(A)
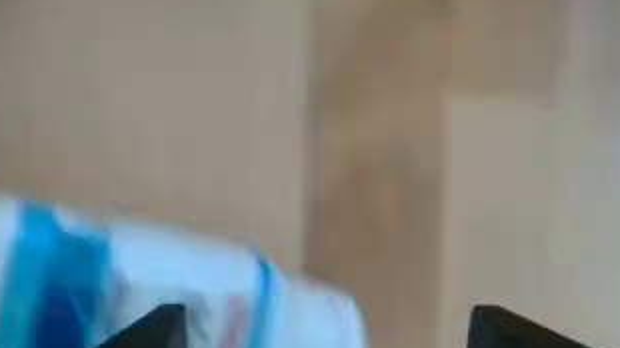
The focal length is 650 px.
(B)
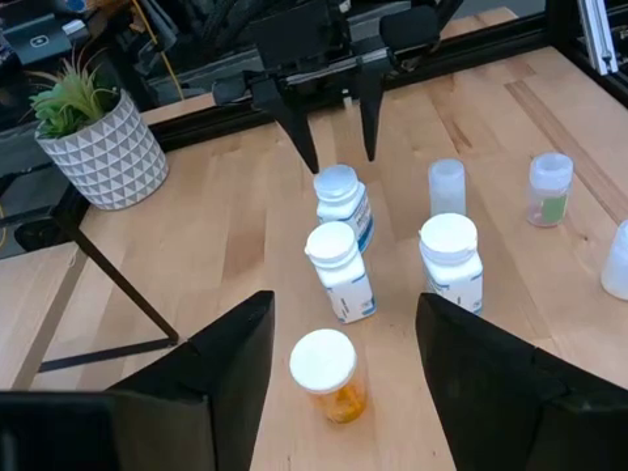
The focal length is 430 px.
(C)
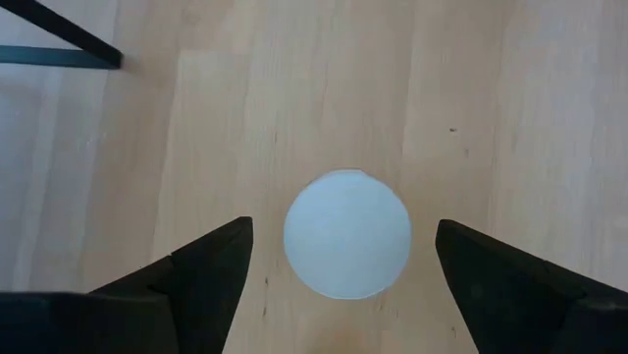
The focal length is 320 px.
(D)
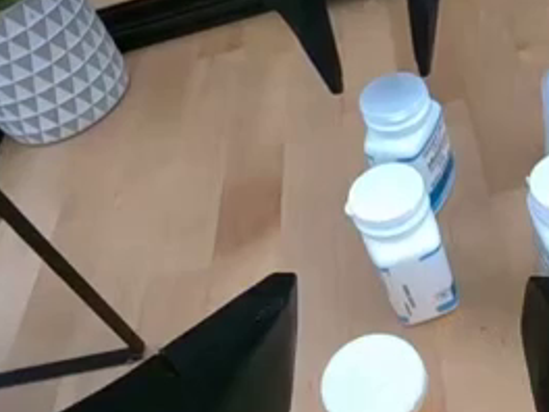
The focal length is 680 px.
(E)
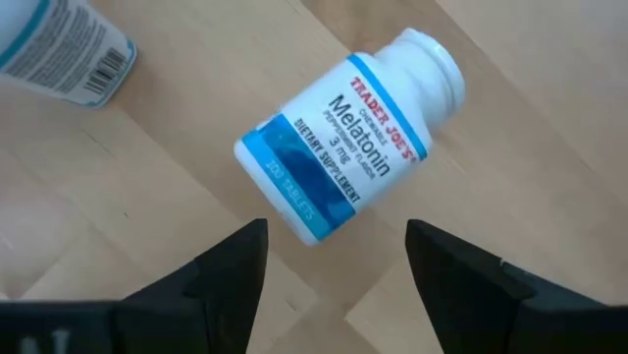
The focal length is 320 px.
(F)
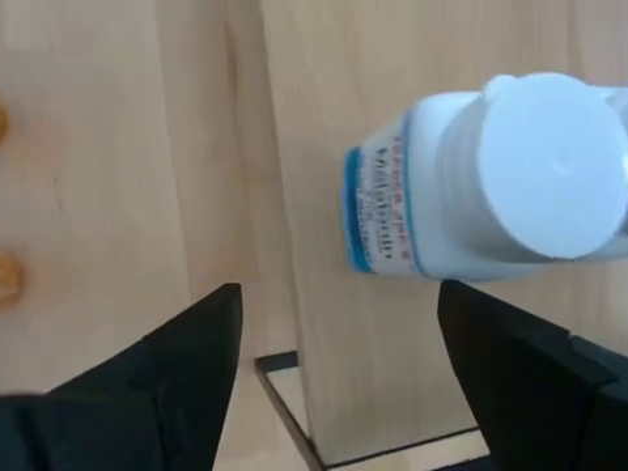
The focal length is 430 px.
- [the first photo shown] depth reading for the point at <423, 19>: 8.0 inches
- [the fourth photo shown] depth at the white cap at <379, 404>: 10.9 inches
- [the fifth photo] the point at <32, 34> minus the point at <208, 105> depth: -2.3 inches
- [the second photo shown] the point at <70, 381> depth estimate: 16.4 inches
